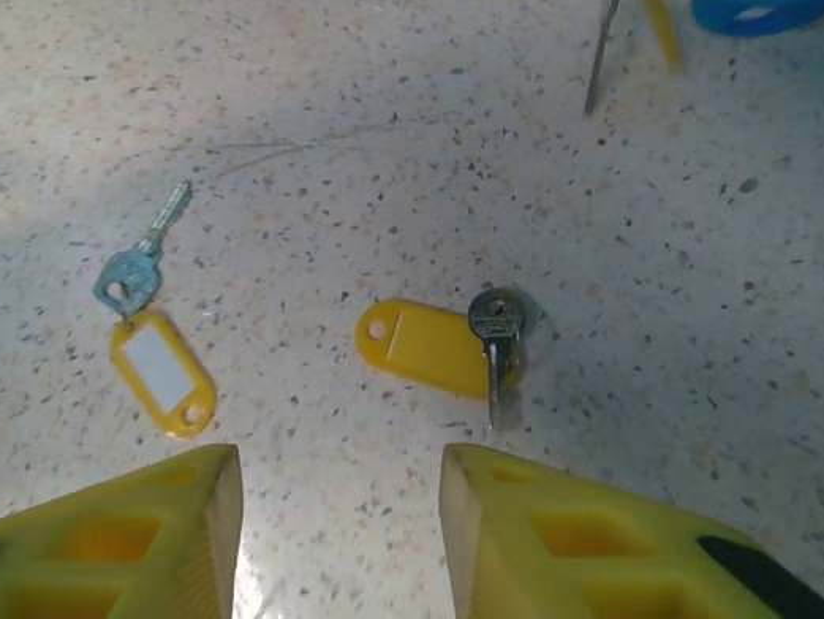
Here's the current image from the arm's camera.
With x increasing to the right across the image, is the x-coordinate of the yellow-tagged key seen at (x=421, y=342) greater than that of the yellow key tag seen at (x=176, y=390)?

Yes

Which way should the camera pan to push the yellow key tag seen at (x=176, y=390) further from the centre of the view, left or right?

Right

